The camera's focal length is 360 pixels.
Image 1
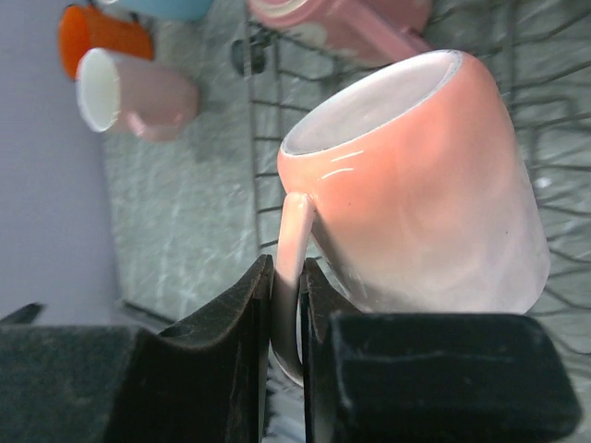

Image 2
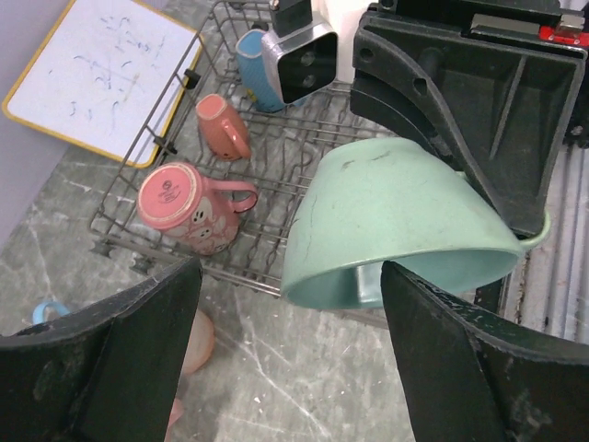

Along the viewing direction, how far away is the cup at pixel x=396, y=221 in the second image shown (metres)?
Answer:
Around 0.127 m
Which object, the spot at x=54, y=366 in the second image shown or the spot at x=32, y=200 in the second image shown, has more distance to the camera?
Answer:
The spot at x=32, y=200 in the second image shown
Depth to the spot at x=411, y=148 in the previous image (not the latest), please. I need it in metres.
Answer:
Around 0.113 m
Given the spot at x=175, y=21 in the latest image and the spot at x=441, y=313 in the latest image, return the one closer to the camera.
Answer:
The spot at x=441, y=313 in the latest image
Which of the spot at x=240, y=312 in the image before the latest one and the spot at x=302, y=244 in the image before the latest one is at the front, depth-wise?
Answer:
The spot at x=240, y=312 in the image before the latest one
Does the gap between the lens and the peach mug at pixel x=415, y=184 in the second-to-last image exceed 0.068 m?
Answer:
Yes
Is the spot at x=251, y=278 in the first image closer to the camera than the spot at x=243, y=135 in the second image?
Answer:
Yes
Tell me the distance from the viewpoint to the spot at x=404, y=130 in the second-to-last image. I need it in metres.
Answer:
Around 0.112 m
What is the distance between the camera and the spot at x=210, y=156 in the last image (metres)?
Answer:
Around 0.587 m
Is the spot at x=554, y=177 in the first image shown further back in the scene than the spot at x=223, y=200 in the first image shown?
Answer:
No
